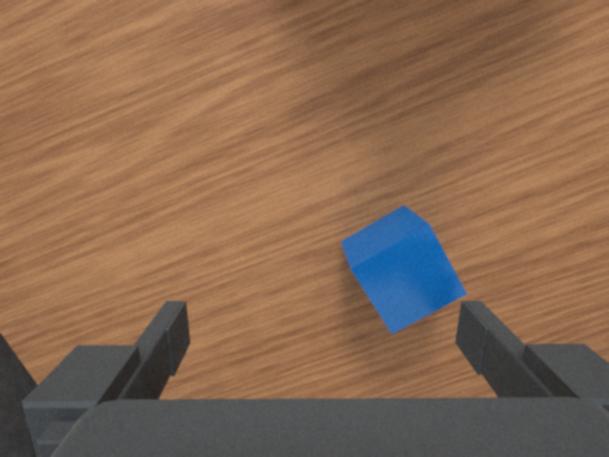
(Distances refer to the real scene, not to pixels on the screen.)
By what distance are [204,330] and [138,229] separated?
0.215 ft

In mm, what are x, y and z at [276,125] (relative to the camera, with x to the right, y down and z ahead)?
(-13, -49, 168)

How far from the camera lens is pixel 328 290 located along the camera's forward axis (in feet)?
0.63

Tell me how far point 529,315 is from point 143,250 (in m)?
0.21

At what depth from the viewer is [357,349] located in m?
0.20

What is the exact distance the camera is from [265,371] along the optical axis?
0.677 ft

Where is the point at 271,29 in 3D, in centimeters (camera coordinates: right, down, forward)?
(-1.5, -8.8, 15.7)

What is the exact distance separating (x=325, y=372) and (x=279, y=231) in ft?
0.29

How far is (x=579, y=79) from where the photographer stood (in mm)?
164

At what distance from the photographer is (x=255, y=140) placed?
170 mm

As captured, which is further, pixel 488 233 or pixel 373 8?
pixel 488 233

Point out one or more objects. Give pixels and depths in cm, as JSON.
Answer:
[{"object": "cube", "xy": [402, 268], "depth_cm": 14.9}]

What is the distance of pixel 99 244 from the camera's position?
184 mm

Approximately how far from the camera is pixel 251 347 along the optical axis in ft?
0.66

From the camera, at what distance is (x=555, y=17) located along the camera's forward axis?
0.16m

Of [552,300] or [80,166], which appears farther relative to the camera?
[552,300]

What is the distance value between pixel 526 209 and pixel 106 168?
21.2 cm
